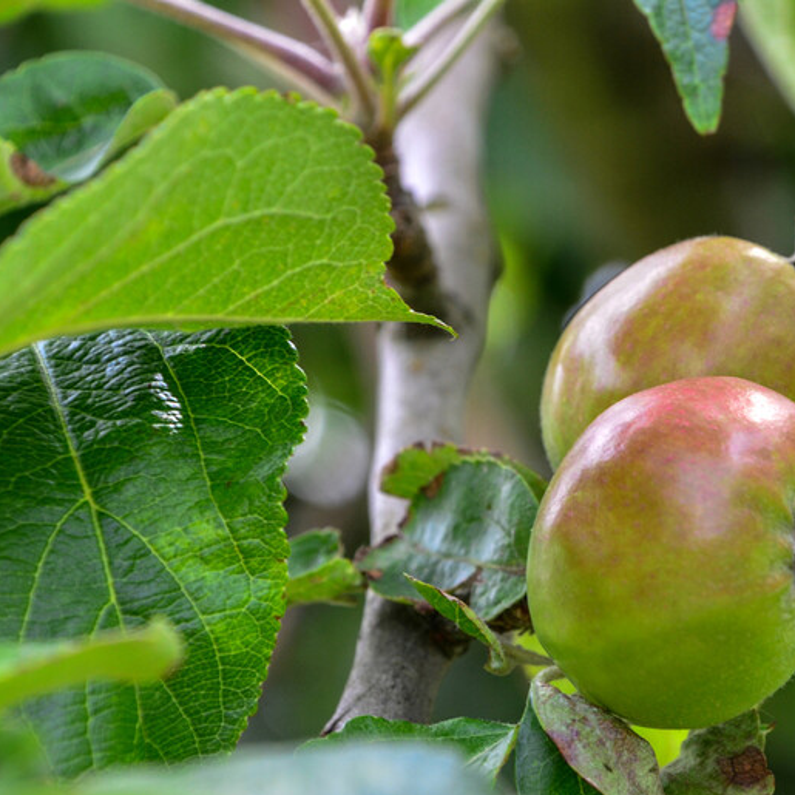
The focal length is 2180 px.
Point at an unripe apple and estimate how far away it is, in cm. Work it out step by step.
Pixel: (686, 550)
Endpoints: (618, 713), (760, 386)
Apparent span = √((760 − 618)² + (713 − 386)²) = 357 px
Real span ≈ 3.9 cm
Depth = focal length × real span ÷ apparent span = 2180 × 3.9 ÷ 357 = 23.8 cm
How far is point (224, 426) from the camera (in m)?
0.247
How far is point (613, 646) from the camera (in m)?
0.239
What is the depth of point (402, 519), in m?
0.286
